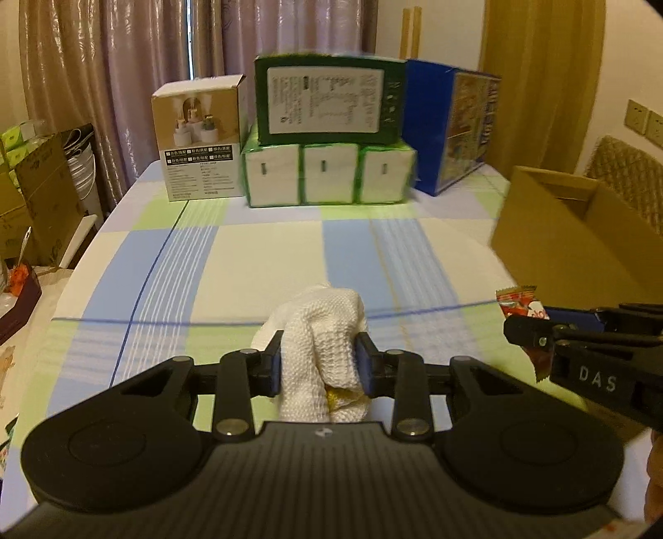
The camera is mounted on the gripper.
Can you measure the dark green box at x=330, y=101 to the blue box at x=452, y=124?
about 206 mm

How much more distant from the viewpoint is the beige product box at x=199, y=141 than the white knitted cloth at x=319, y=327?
about 274 mm

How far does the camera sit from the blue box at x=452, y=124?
about 429 mm

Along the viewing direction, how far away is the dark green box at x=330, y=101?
about 369 mm

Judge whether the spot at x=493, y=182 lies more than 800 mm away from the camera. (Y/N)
N

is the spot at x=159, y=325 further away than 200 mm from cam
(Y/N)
Y

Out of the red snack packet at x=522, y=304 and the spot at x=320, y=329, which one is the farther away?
the red snack packet at x=522, y=304

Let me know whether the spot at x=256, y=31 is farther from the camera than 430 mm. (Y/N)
Y

